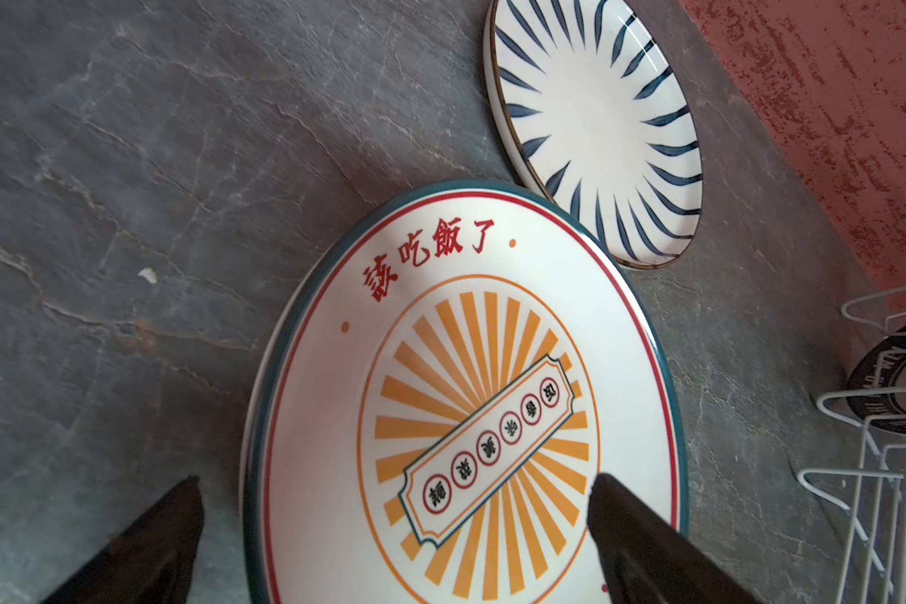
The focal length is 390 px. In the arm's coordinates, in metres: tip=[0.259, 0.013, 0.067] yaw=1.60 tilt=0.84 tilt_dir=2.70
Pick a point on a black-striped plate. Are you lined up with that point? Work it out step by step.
Black-striped plate: pixel (587, 99)
Spot straight below the gripper: (338, 473)
Offset right in the picture: about 0.173 m
Offset up in the picture: about 0.199 m
Picture right, in the arm's axes = (cos(yaw), sin(yaw)) = (cos(1.60), sin(1.60)) = (-0.029, 1.000)
Picture up, in the arm's axes = (-sin(yaw), cos(yaw)) = (-1.000, -0.029)
Move = offset right * picture right + offset up * picture up = 0.173 * (-0.029, 1.000) + 0.199 * (-1.000, -0.029) = (-0.204, 0.167) m
Target = tip + move = (0.259, 0.013) + (-0.204, 0.167) = (0.055, 0.180) m
Length of the move = sqrt((-0.204)^2 + 0.167^2) = 0.264 m
Lined up (within 0.02 m)? 0.264 >= 0.02, so no
